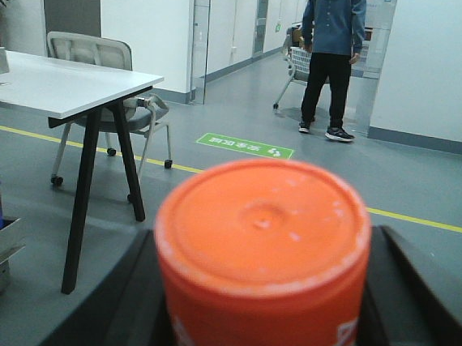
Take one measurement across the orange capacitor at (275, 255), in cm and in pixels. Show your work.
Physical span ≈ 4.0 cm
Endpoints: (158, 255), (369, 255)
Span in pixels = 369 - 158 = 211 px
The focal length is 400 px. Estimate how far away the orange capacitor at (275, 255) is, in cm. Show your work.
Depth = focal length * physical span / span in pixels = 400 * 4.0 / 211 = 7.6 cm
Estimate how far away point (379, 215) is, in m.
2.35
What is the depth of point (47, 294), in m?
1.50
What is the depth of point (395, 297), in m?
0.08
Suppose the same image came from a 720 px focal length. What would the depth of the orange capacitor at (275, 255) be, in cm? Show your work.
Depth = focal length * physical span / span in pixels = 720 * 4.0 / 211 = 13.6 cm
